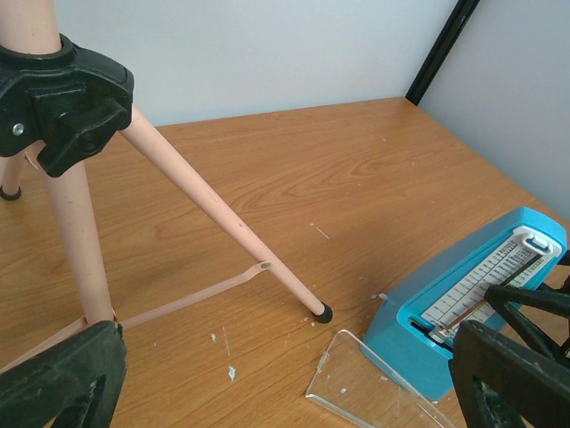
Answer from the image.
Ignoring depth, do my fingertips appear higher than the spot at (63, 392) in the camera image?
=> Yes.
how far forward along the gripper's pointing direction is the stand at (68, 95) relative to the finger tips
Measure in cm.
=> Around 6.2 centimeters forward.
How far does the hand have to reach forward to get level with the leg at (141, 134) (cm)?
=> Something like 8.5 centimeters.
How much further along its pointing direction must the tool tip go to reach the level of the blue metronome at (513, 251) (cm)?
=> Roughly 15.7 centimeters.
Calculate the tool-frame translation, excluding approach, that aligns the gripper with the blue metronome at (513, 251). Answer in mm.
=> Move 173 millimeters to the right and 64 millimeters down.
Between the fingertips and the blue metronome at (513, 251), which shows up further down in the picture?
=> The fingertips are further down in the picture.
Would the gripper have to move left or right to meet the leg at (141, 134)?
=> Left.
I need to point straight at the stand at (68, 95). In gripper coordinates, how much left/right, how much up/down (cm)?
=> The sideways and vertical offset from the gripper's axis to the stand at (68, 95) is 8.1 centimeters to the left and 5.8 centimeters up.
